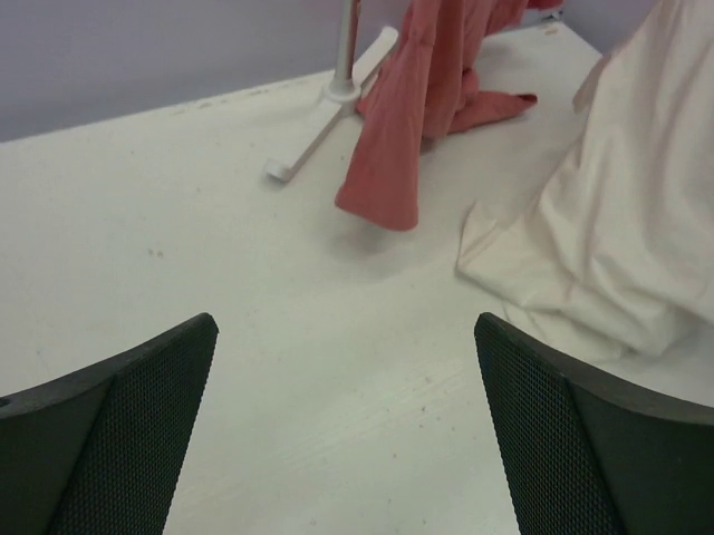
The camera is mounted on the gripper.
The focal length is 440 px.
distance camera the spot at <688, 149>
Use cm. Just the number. 39.4
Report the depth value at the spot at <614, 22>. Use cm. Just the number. 77.9
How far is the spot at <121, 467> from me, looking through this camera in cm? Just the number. 9.0
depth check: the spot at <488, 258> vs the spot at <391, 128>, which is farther spot at <488, 258>
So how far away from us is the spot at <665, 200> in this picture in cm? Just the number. 40.3
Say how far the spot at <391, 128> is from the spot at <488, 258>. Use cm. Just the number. 21.8
